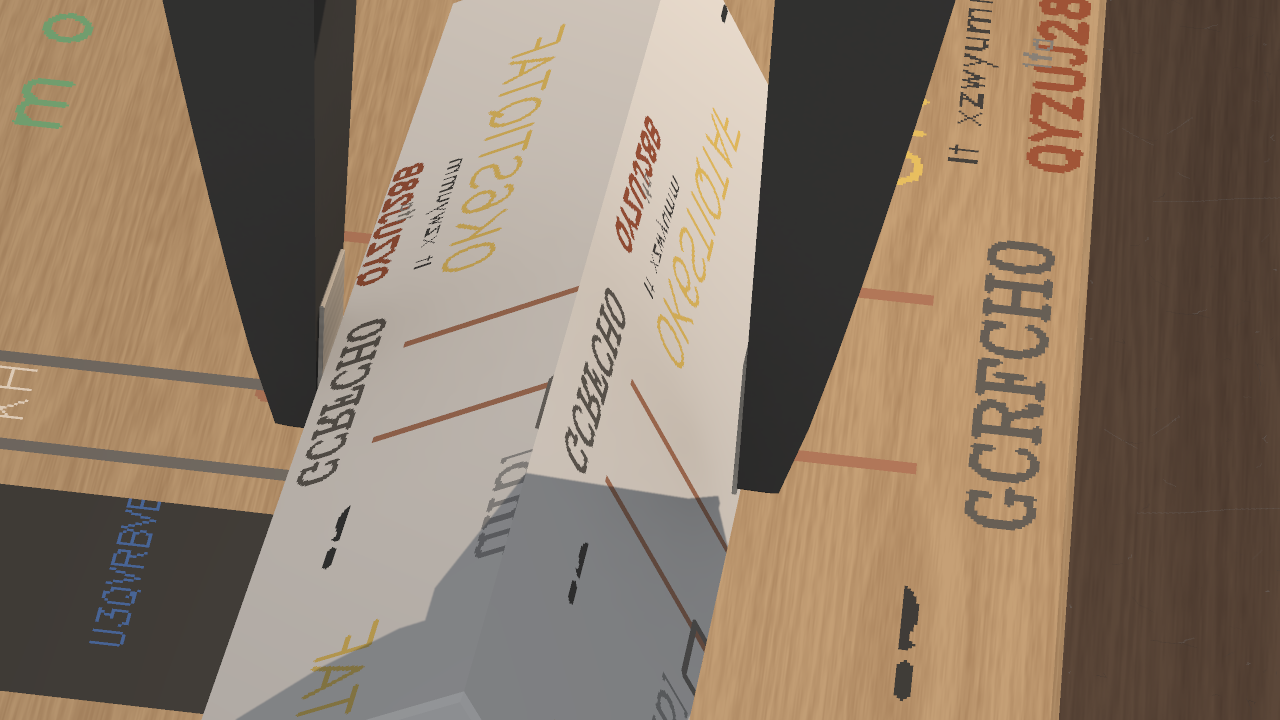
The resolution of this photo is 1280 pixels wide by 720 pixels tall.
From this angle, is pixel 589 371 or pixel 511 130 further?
pixel 511 130

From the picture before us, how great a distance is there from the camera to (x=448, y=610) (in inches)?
23.19

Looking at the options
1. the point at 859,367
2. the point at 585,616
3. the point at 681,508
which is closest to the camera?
the point at 585,616

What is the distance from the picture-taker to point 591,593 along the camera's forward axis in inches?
24.24

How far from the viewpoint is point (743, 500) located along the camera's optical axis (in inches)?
45.18

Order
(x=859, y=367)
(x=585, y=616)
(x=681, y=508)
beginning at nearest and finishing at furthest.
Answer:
1. (x=585, y=616)
2. (x=681, y=508)
3. (x=859, y=367)

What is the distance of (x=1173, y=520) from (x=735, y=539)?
3.441ft

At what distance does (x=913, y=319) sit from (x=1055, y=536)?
0.081m

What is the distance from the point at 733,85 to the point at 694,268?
0.047 metres

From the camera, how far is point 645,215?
0.671 metres

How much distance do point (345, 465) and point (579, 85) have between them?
0.086 metres

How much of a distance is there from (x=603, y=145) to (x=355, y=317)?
0.043 m

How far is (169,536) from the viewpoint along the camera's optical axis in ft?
3.706

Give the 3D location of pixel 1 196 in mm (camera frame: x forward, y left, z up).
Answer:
(1216, 162, 41)

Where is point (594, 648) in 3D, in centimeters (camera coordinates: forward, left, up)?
(61.2, 0.6, -3.7)

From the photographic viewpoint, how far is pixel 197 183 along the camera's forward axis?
1223 mm

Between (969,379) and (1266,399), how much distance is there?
1063 mm

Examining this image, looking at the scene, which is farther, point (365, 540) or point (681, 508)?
point (681, 508)

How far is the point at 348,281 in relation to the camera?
3.932 ft

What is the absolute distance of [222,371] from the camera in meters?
1.172

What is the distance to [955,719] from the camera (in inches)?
43.23

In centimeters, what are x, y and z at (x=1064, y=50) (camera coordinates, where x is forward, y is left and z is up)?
(127.9, -11.3, 8.3)

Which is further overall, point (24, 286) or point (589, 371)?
point (24, 286)
